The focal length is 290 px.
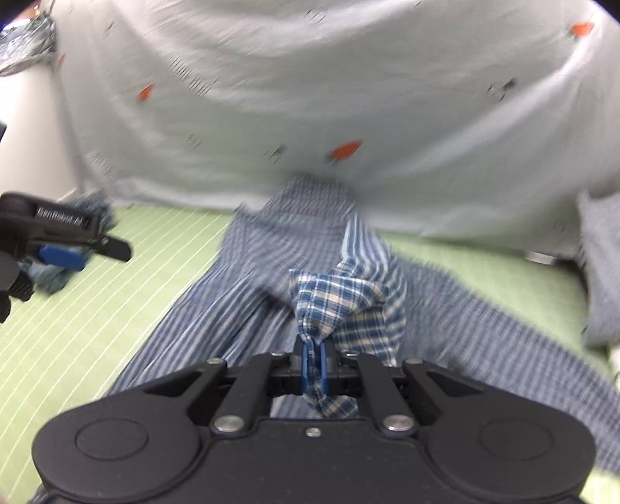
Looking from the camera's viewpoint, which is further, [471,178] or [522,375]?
[471,178]

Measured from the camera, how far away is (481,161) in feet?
1.21

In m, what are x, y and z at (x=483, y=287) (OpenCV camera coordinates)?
(0.271, 0.032, 0.413)

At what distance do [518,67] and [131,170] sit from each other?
0.84m

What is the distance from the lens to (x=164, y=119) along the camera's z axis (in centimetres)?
48.6

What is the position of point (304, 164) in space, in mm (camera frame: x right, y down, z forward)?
(-21, -182, 483)

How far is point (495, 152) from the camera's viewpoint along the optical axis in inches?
13.75

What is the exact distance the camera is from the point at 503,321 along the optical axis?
34.4 centimetres

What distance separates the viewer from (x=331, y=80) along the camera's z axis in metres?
0.35

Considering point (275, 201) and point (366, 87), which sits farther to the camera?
point (275, 201)

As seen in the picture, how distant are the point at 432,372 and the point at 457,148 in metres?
0.40

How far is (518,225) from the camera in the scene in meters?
0.41

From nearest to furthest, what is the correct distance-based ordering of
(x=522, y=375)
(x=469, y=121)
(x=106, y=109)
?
(x=522, y=375)
(x=469, y=121)
(x=106, y=109)

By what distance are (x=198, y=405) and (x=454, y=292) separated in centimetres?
40.7

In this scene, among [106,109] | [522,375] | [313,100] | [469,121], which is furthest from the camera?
[106,109]

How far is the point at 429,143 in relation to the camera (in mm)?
384

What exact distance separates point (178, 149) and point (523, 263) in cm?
75.6

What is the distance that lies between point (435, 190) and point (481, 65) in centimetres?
22.4

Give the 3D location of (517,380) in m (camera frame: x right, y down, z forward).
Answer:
(0.241, 0.135, 0.263)

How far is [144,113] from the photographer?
19.13 inches

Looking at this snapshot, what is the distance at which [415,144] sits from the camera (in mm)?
394

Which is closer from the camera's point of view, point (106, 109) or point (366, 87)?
point (366, 87)

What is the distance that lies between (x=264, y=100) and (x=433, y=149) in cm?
27.8
